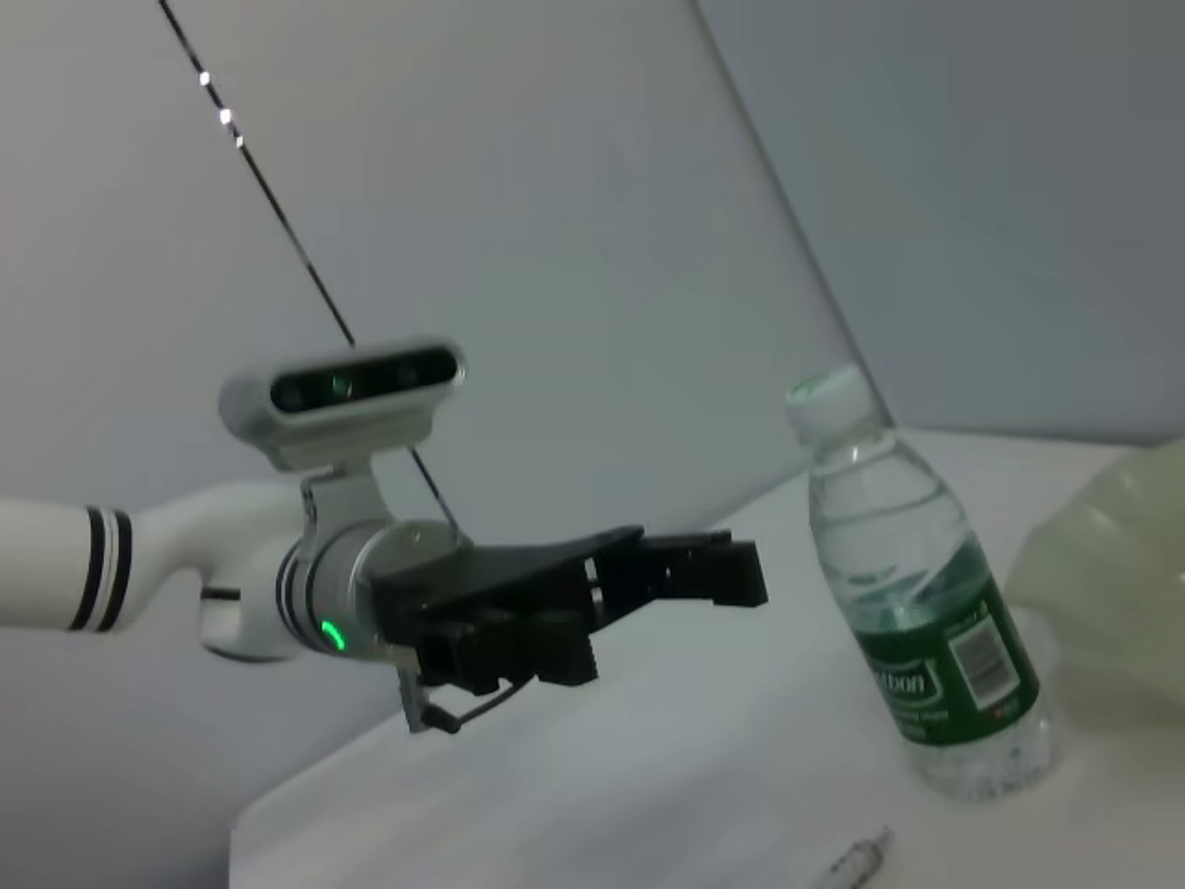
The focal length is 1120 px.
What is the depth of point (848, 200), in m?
0.816
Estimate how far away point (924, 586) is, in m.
0.419
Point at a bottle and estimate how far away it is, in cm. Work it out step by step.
Location: (911, 613)
Opposite edges: (814, 378), (1012, 790)
Size in the image = √((1012 - 814)² + (790 - 378)²) = 457 px
Actual size ≈ 17.8 cm
Depth = focal length · actual size / size in the image = 1120 · 17.8 / 457 = 43.6 cm
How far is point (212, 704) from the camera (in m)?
0.806
